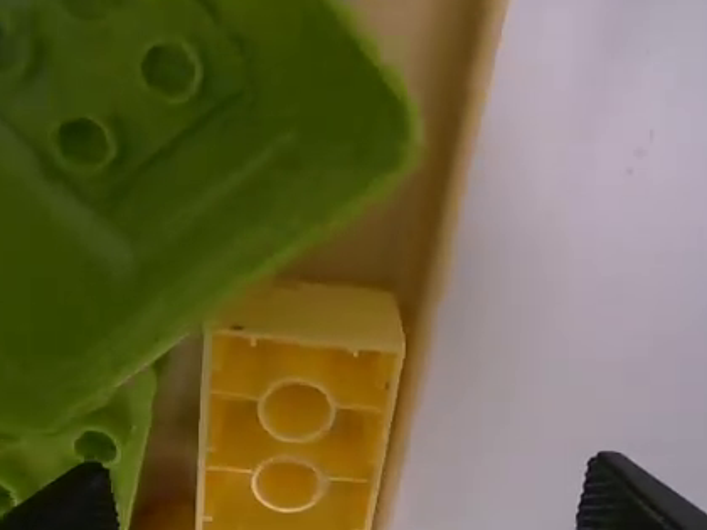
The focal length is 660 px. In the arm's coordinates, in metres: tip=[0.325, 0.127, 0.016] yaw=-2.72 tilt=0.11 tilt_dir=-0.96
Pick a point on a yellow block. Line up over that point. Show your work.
Yellow block: at (297, 424)
Where the gripper would land: (346, 411)
Gap right in the picture ≈ -0.009 m
Gap up in the picture ≈ -0.003 m
Picture right, in the arm's axes = (cos(yaw), sin(yaw)) = (cos(-2.72), sin(-2.72)) = (-0.912, -0.409)
Picture up, in the arm's axes = (-sin(yaw), cos(yaw)) = (0.409, -0.912)
Move = gap right × picture right + gap up × picture up = -0.009 × (-0.912, -0.409) + (-0.003) × (0.409, -0.912) = (0.007, 0.006) m
Target = tip + move = (0.325, 0.127) + (0.007, 0.006) = (0.332, 0.133) m
Length of the move = √(0.007² + 0.006²) = 0.009 m
Lined up before the move (within 0.02 m)? 0.009 < 0.02, so yes
